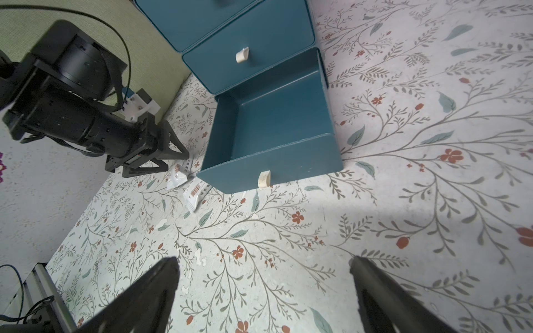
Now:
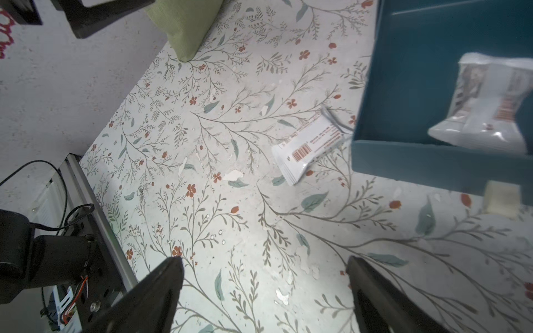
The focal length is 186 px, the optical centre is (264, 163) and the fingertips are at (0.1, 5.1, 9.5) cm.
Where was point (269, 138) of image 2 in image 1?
[184, 190]
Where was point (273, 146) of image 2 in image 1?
[183, 193]
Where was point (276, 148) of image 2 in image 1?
[184, 194]
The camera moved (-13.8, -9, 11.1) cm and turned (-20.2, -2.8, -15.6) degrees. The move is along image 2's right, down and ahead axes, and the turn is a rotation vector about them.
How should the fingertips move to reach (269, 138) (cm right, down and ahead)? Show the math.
Match in image 1: (184, 190)
Lens distortion: small
Corrected for the turn = (184, 190) rotated by (20.2, 2.8, 15.6) degrees = (197, 103)
Shift in x = 197 - 269 = -72 px
Pixels from centre = 197 - 264 = -67 px
Depth = (focal length · move right - pixels from centre · move ahead) / shift = (186 · (-13.8) - (-67) · 11.1) / (-72) = (-2566.8 - (-743.7)) / (-72) = -1823.1 / (-72) = 25.3 cm
Right of the camera ≈ 0.7 cm
Down from the camera ≈ -3.1 cm
Offset = (right, down, depth) - fingertips = (0.7, -3.1, 25.3) - (0.1, 5.1, 9.5) = (0.6, -8.2, 15.8) cm
Between the fingers? no
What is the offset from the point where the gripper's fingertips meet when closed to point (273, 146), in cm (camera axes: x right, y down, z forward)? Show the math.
Match in image 1: (183, 193)
Lens distortion: small
Corrected for the turn = (183, 193) rotated by (20.2, 2.8, 15.6) degrees = (196, 106)
Shift in x = 196 - 273 = -77 px
Pixels from centre = 196 - 264 = -68 px
Depth = (focal length · move right - pixels from centre · move ahead) / shift = (186 · (-13.8) - (-68) · 11.1) / (-77) = (-2566.8 - (-754.8)) / (-77) = -1812 / (-77) = 23.5 cm
Right of the camera ≈ 1.2 cm
Down from the camera ≈ -2.0 cm
Offset = (right, down, depth) - fingertips = (1.2, -2.0, 23.5) - (0.1, 5.1, 9.5) = (1.1, -7.1, 14.0) cm
Between the fingers? no
